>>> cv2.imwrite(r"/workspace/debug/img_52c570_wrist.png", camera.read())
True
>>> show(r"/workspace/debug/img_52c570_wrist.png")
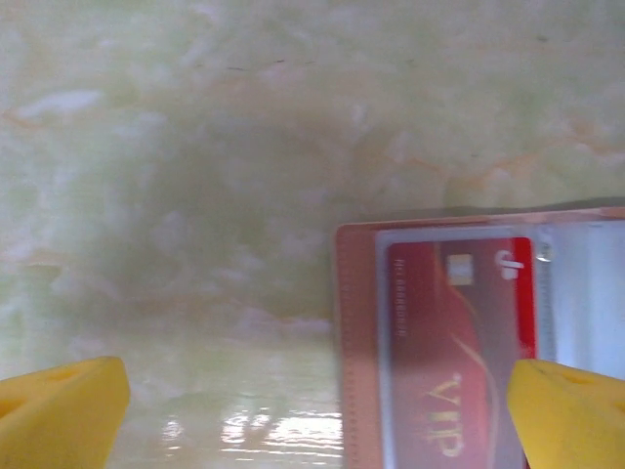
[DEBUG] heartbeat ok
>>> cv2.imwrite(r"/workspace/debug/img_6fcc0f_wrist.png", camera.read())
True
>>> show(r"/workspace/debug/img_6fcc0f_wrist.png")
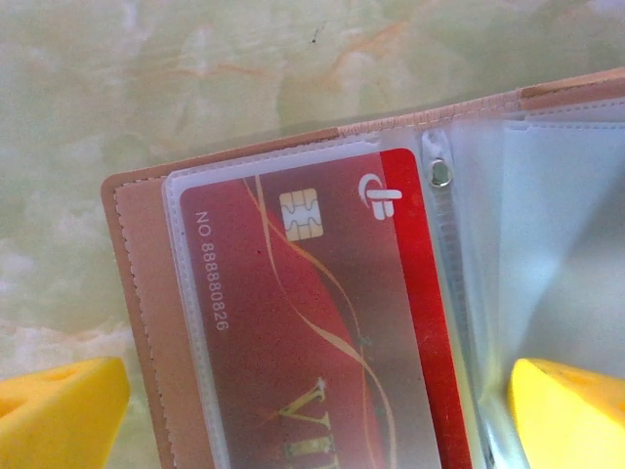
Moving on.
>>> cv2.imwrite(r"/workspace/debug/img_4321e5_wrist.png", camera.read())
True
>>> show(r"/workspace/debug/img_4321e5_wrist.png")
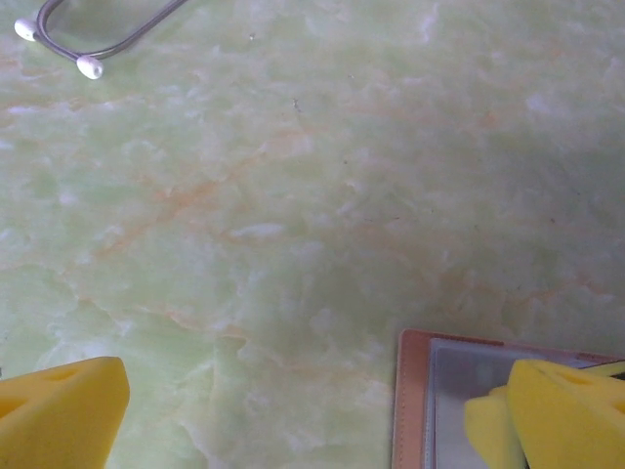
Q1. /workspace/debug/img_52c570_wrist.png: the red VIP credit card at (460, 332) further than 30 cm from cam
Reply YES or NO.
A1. NO

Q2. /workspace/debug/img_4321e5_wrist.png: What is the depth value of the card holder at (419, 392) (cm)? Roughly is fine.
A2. 20 cm

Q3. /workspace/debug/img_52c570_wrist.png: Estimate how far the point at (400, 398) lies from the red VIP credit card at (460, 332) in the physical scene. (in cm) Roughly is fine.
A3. 3 cm

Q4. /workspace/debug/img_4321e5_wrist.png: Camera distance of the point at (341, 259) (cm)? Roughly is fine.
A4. 22 cm

